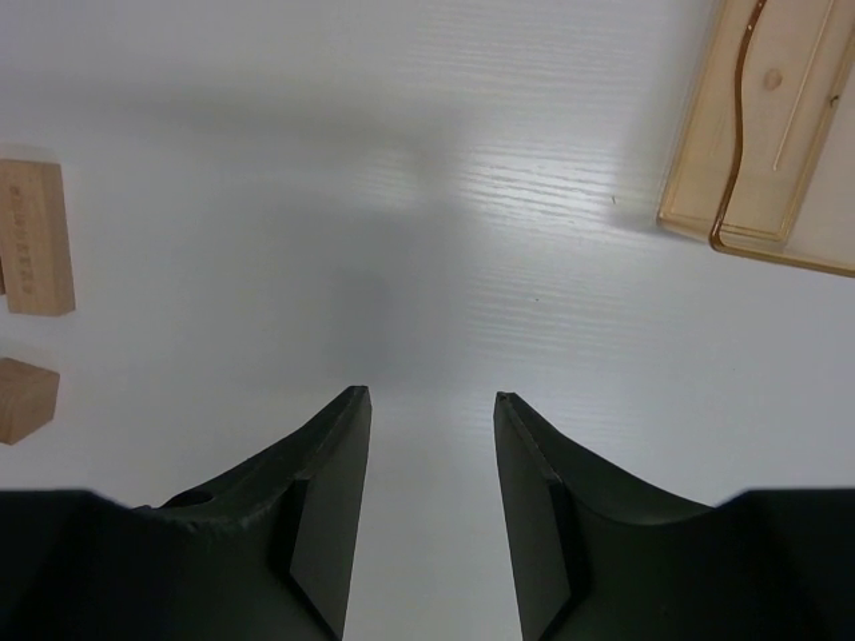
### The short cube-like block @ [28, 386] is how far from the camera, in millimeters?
267 mm

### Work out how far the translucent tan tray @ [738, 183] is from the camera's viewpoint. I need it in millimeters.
257 mm

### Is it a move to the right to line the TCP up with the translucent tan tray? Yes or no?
Yes

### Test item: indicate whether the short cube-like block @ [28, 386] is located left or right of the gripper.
Left

